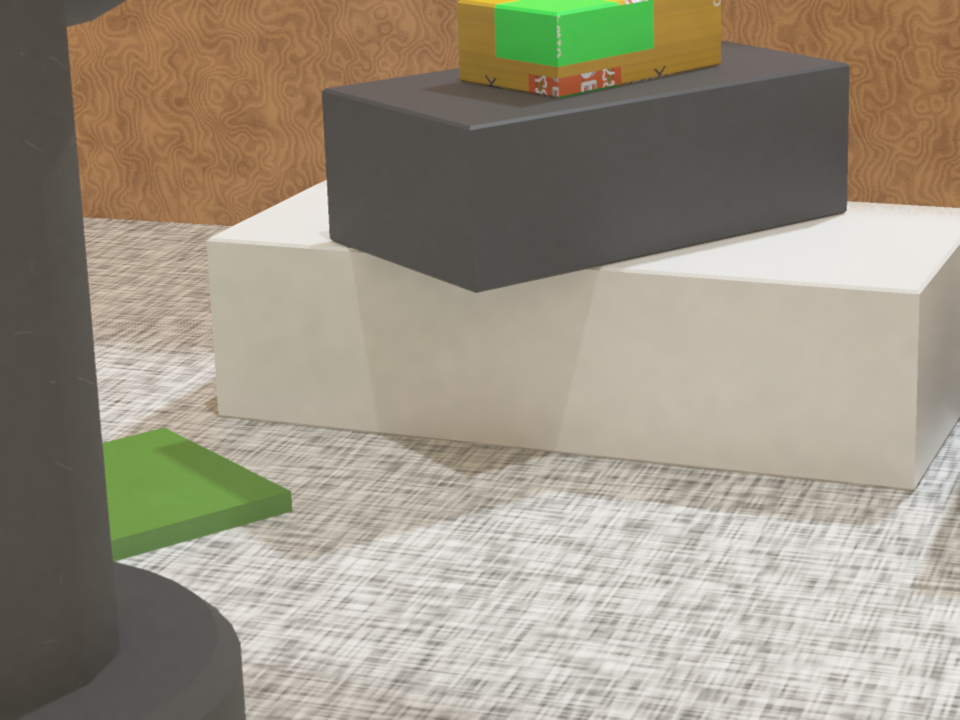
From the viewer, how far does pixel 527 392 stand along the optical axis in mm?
598

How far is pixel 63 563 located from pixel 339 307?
0.775 feet

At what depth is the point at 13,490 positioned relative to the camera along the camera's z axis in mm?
372

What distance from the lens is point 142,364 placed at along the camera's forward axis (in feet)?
2.26

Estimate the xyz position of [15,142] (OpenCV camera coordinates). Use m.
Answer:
(-0.074, -0.034, 0.360)

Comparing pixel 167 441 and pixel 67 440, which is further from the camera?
pixel 167 441

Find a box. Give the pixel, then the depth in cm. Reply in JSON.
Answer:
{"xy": [582, 166], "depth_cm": 56.9}

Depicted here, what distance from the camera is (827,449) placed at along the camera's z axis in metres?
0.57

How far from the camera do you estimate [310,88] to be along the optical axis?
0.82 metres

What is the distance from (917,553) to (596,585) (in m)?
0.08

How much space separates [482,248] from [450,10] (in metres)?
0.26

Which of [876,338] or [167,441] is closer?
[876,338]

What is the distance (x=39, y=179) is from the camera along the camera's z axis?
36.5cm

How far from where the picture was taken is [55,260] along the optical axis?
1.219 feet

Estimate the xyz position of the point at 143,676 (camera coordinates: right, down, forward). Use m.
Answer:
(-0.058, 0.055, 0.395)

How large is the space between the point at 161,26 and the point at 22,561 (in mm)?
488

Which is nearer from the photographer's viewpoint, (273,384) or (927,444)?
(927,444)

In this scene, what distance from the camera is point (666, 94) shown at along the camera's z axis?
1.901 feet
